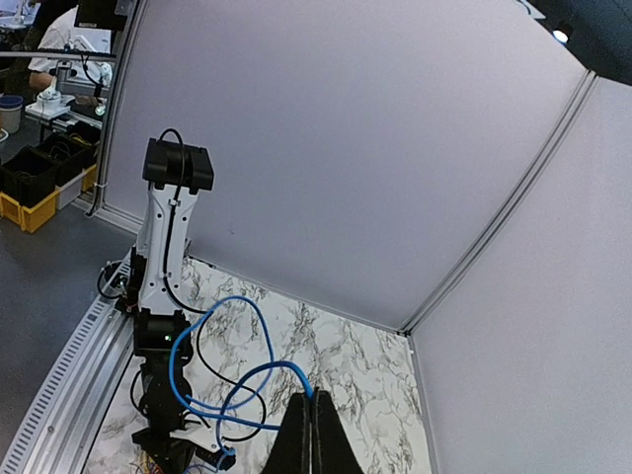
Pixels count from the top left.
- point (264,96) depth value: 71.3 cm.
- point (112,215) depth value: 84.6 cm.
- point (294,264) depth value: 94.9 cm.
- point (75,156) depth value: 72.8 cm.
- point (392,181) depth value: 81.0 cm.
